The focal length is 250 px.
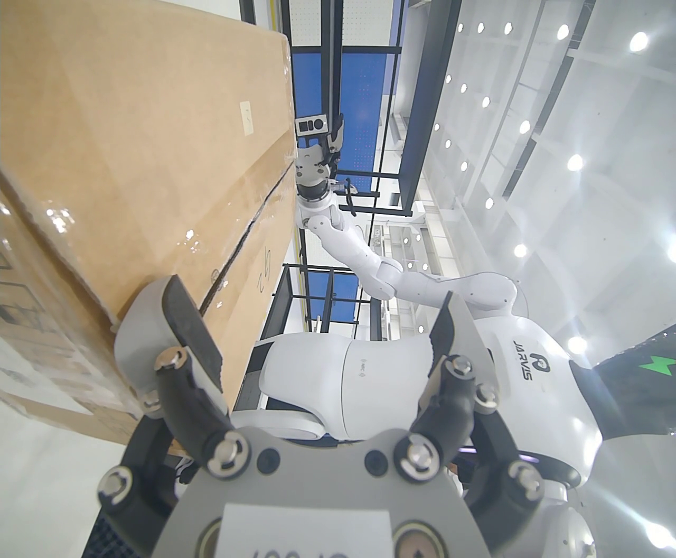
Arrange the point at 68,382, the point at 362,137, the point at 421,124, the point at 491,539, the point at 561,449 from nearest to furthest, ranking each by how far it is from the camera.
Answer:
1. the point at 491,539
2. the point at 68,382
3. the point at 561,449
4. the point at 421,124
5. the point at 362,137

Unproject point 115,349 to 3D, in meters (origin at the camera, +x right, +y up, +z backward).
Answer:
(-0.065, -0.021, -0.076)

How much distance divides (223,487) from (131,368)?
5.1cm

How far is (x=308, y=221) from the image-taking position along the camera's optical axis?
1.856 feet

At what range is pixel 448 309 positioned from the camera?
108mm

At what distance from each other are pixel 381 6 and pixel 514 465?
311.1 cm

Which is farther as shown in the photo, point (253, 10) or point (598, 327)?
point (598, 327)

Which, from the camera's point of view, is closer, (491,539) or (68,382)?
(491,539)

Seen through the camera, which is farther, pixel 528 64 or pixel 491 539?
pixel 528 64

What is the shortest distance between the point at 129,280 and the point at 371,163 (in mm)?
3282

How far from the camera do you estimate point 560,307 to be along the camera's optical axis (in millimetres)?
3491

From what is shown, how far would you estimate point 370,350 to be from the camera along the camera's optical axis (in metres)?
0.56

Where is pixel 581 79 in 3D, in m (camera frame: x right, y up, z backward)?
(3.709, 2.924, -3.162)

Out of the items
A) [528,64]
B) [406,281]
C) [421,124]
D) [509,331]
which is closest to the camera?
[509,331]

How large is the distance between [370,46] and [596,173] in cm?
348.3

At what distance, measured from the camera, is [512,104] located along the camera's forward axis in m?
4.09

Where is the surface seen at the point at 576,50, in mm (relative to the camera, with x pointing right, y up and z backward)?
(3682, 3377, -3135)

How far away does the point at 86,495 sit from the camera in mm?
240

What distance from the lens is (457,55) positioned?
184.39 inches

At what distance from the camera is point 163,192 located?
100 mm

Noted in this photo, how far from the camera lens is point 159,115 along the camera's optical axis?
0.298ft

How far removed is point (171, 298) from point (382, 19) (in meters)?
3.08

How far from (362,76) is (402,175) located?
199.5cm
